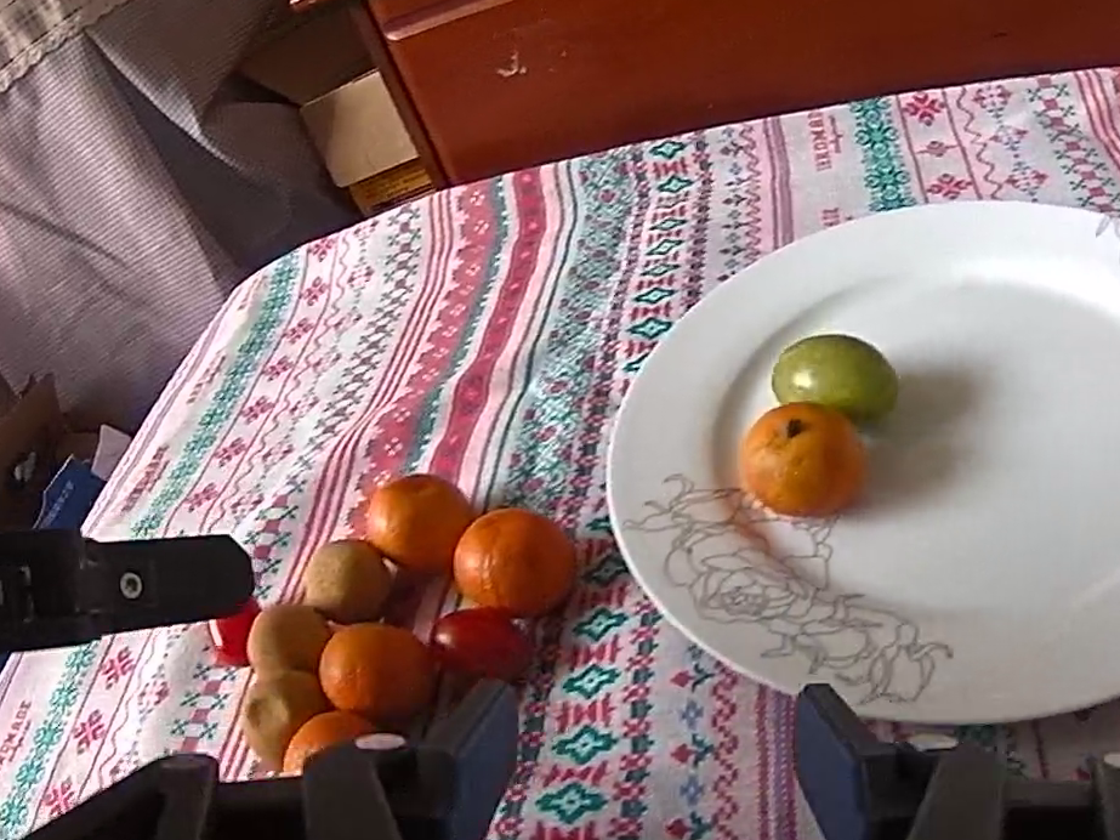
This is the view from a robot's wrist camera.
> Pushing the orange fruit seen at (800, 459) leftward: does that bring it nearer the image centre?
Yes.
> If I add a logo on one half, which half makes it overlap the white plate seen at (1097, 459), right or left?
Right.
